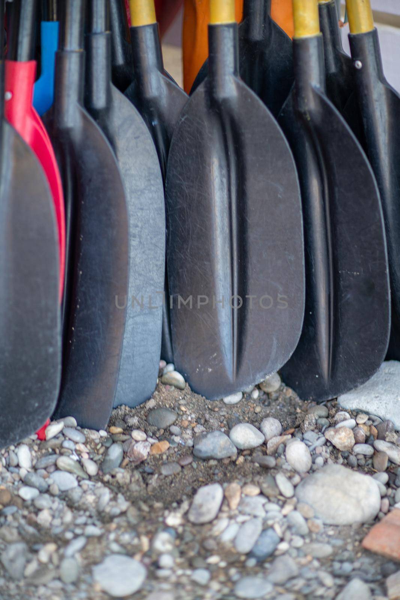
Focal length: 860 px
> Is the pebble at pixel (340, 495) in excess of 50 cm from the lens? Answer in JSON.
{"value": true}
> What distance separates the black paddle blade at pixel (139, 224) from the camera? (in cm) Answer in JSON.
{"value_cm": 114.5}
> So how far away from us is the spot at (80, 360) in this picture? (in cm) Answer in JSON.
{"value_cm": 110.4}
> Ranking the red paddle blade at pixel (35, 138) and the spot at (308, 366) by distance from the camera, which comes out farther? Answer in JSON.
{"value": "spot at (308, 366)"}
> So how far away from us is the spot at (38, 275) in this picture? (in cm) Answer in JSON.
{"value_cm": 98.7}
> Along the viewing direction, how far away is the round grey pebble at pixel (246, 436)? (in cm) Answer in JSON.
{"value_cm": 110.7}
